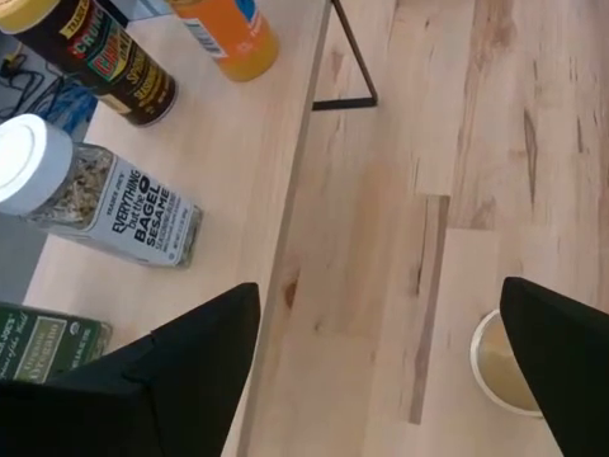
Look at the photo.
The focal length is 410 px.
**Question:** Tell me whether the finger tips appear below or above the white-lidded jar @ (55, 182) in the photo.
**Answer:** below

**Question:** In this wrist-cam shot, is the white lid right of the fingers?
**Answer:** nope

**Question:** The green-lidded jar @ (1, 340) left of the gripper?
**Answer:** yep

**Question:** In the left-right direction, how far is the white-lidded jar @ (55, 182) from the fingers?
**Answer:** left 14 cm

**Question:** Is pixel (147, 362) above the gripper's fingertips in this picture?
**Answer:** nope

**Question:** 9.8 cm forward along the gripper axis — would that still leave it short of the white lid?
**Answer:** nope

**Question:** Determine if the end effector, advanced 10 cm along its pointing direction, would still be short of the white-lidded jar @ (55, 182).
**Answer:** nope

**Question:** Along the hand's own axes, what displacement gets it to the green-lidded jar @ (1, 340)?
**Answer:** left 18 cm, down 6 cm, forward 7 cm

